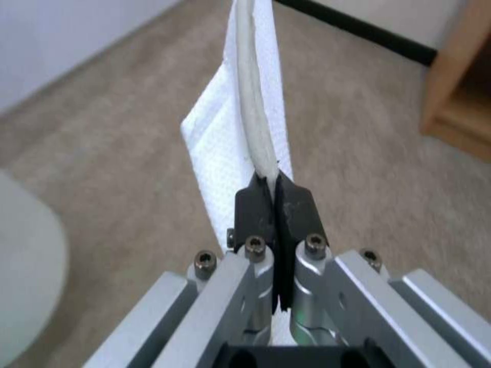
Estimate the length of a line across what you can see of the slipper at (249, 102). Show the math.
Actual size ≈ 1.2 cm
Edge pixels: (240, 104), (263, 100)
Size in pixels = sqrt((263 - 240)^2 + (104 - 100)^2) = 23 px
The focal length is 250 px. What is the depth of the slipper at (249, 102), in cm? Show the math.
Depth = focal length * actual size / size in pixels = 250 * 1.2 / 23 = 13.0 cm
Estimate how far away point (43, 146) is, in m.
0.64
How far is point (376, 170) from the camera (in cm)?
68.0
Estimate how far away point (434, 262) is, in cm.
55.0
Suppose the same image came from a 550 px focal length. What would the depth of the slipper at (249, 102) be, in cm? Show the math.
Depth = focal length * actual size / size in pixels = 550 * 1.2 / 23 = 28.7 cm
